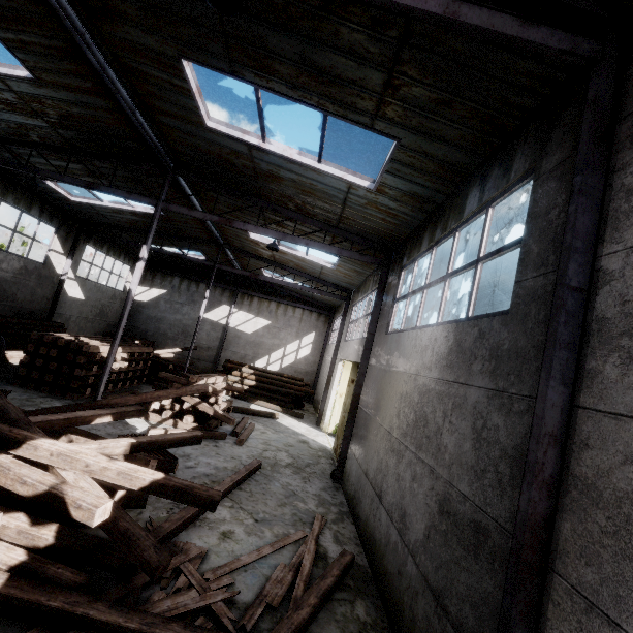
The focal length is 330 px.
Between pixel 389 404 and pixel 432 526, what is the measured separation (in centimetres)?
321

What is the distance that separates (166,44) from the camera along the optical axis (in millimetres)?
6028

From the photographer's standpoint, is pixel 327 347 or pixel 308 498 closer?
pixel 308 498

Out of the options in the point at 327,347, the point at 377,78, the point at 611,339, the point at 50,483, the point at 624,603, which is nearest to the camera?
the point at 624,603

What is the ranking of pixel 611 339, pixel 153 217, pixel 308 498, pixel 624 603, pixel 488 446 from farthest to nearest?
pixel 153 217
pixel 308 498
pixel 488 446
pixel 611 339
pixel 624 603

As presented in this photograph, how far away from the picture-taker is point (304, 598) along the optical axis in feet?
16.0

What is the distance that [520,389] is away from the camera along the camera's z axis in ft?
11.8

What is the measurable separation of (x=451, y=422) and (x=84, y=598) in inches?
201

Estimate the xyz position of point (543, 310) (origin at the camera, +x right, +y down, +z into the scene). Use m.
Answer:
(2.43, -0.06, 3.56)

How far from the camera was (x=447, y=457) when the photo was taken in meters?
4.69

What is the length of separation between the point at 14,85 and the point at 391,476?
12869 millimetres

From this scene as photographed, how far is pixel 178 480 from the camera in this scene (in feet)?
17.5

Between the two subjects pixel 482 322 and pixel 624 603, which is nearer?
pixel 624 603

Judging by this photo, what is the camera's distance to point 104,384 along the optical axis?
34.0 ft

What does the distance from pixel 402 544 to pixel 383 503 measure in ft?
3.96

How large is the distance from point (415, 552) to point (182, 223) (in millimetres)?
16707

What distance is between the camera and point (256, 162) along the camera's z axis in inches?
354

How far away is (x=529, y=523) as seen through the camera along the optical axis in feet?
9.21

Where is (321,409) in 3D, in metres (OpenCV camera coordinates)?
(0.29, 5.20, 18.46)

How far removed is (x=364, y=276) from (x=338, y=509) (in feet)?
32.9

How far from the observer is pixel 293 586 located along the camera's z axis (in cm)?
542

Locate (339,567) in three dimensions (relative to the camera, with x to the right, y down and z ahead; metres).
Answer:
(0.40, 4.43, 5.85)

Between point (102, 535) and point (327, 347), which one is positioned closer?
point (102, 535)
